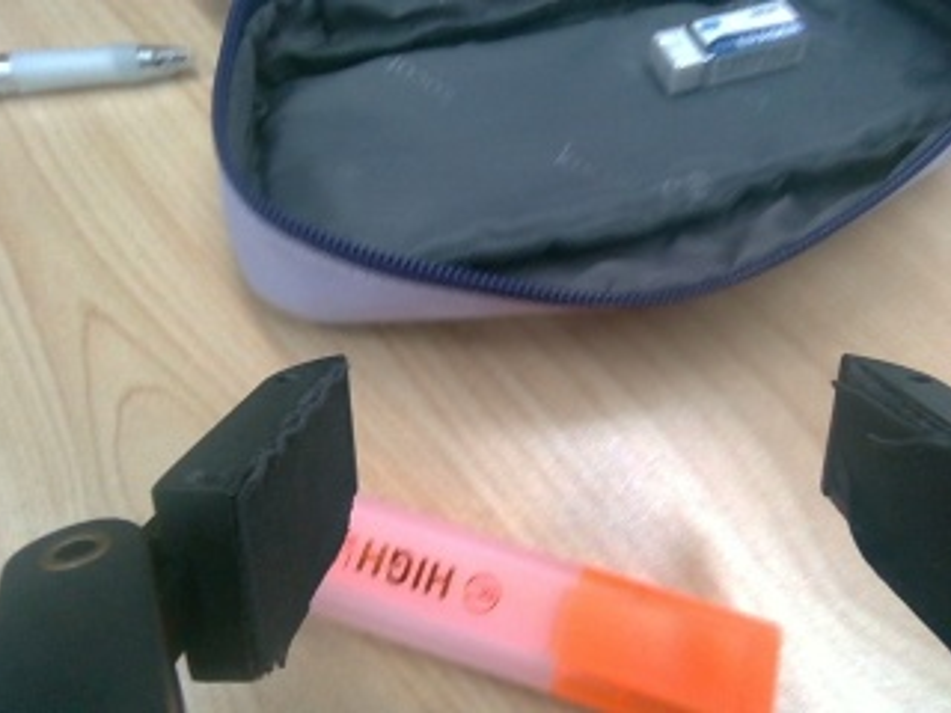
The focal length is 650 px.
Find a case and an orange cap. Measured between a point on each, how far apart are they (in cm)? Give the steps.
Case: at (604, 164), depth: about 17.9 cm
Orange cap: at (667, 643), depth: about 11.8 cm
Offset in the image plane: about 10.6 cm
Depth offset = 17.9 - 11.8 = 6.1 cm
Straight-line distance = sqrt(offset in the image plane^2 + depth offset^2) = sqrt(10.6^2 + 6.1^2) = 12.2 cm
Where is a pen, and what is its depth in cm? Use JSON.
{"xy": [40, 72], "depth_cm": 20.2}
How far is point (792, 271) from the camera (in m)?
0.173
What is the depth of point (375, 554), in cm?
12.6
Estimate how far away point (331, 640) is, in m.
0.132
